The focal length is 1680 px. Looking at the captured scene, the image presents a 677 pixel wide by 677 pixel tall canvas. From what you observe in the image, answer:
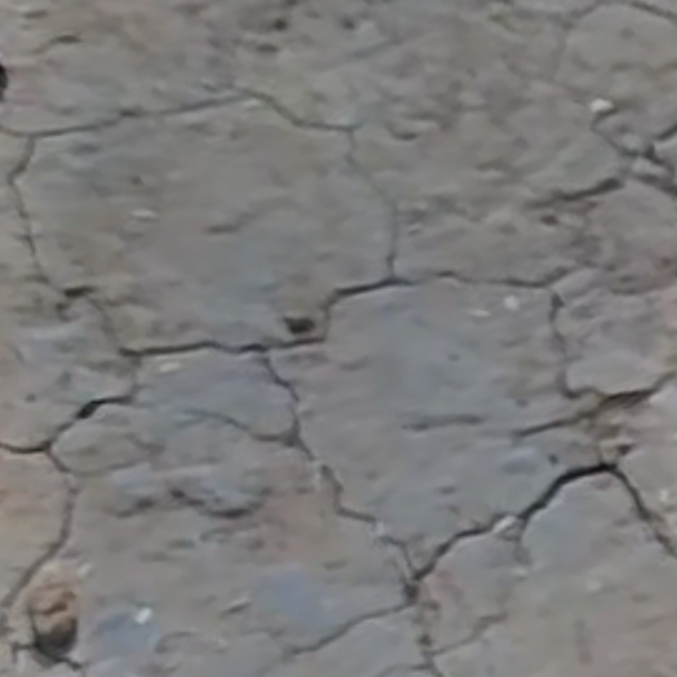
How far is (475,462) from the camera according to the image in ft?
1.933

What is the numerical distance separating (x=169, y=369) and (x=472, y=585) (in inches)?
5.54

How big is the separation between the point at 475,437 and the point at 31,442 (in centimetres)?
15.6

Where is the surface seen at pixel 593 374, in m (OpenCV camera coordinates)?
(0.092, 0.014, 0.618)

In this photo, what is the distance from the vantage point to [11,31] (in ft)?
2.417

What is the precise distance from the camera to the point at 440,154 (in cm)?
69.2

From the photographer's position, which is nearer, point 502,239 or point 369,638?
point 369,638

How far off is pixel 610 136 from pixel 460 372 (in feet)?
0.460

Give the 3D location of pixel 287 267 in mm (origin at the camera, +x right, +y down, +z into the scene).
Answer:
(-20, -27, 646)

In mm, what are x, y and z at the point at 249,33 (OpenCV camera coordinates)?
(-39, -131, 745)

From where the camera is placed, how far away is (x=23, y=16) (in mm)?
744

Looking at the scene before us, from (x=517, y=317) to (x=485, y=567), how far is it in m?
0.115

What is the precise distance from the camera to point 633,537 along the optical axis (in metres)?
0.567

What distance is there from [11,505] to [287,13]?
11.17 inches

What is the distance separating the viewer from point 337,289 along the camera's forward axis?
2.104ft

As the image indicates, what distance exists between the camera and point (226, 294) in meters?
0.635

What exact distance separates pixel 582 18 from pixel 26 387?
0.993 ft

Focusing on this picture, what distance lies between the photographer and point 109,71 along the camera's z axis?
725mm

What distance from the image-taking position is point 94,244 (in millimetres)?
655

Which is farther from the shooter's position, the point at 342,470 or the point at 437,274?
the point at 437,274

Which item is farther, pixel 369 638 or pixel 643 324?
pixel 643 324
